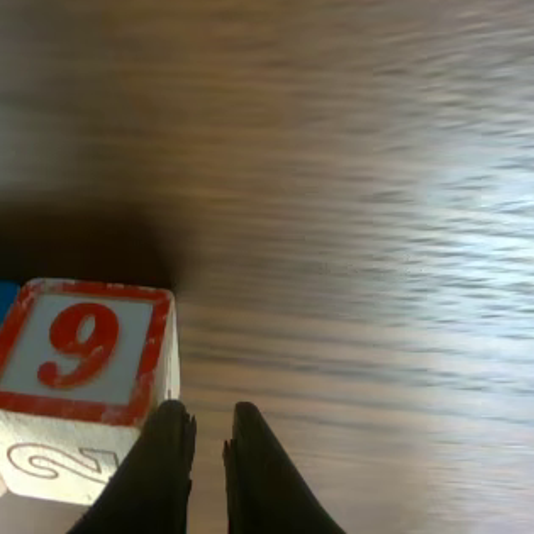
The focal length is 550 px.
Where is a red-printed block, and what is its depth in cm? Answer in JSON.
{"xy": [80, 372], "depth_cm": 9.2}
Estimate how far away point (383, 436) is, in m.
0.131
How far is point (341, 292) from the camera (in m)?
0.103
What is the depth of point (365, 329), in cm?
10.8
